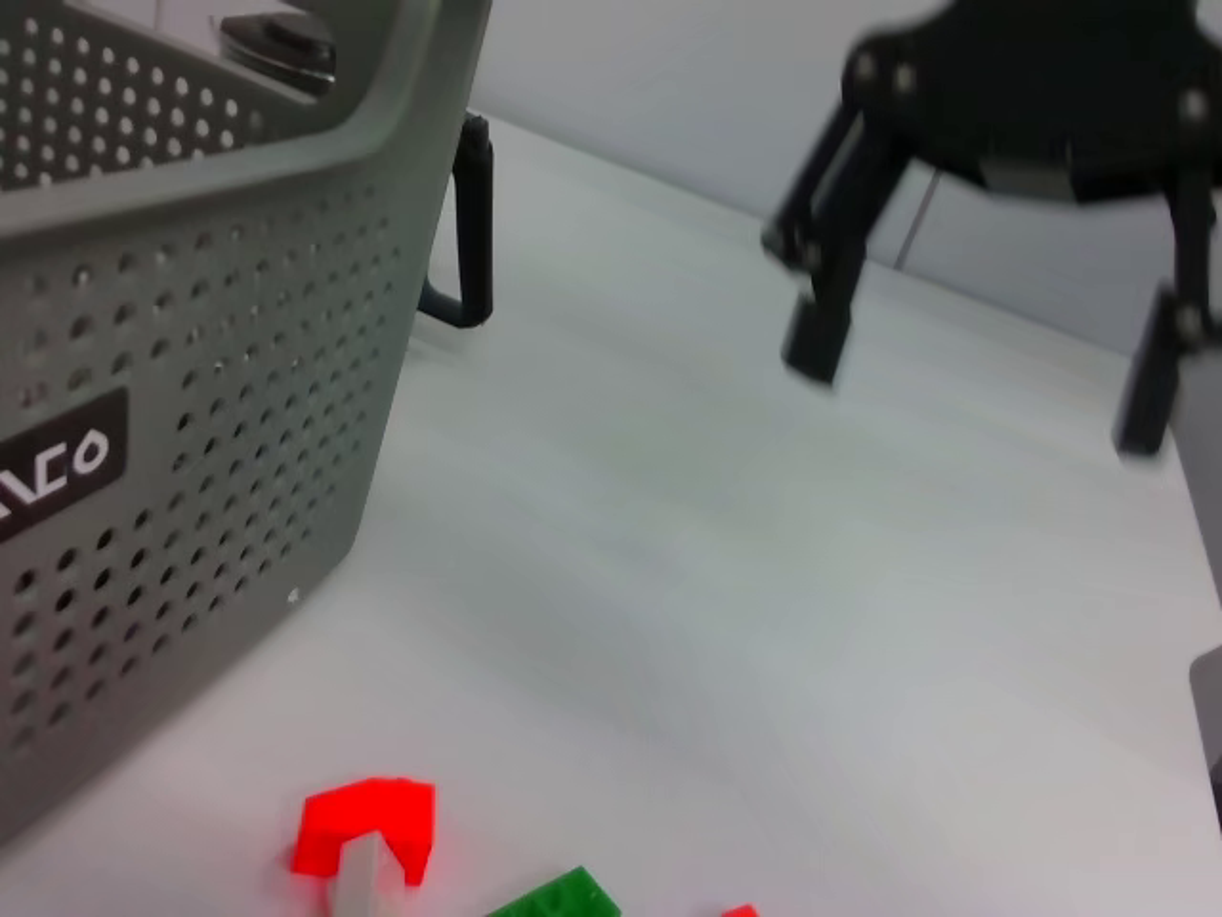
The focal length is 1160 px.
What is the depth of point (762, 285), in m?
0.76
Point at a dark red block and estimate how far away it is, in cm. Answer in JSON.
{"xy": [392, 807], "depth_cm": 28.7}
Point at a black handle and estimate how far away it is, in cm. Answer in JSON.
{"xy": [472, 161], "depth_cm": 48.1}
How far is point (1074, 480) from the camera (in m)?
0.62
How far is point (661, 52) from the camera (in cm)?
87.3
